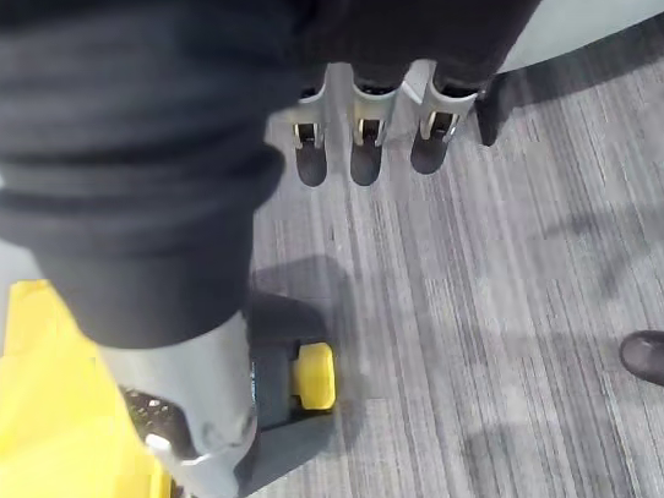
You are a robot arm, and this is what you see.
How far from the camera would you say the lid at (50, 455) is (inches)?
14.7
How far from the camera would you say the surface at (316, 273) is (inches)?
30.7
How far from the camera would you say the surface at (524, 80) is (inches)?
26.0
How far from the camera would you say the surface at (317, 158) is (inches)?
4.9
How far from the camera would you say the surface at (564, 212) is (inches)?
22.8
How far from the camera would you say the surface at (548, 481) is (inches)?
19.8
Along the viewing direction, how far away is the surface at (466, 378) (inches)?
23.0
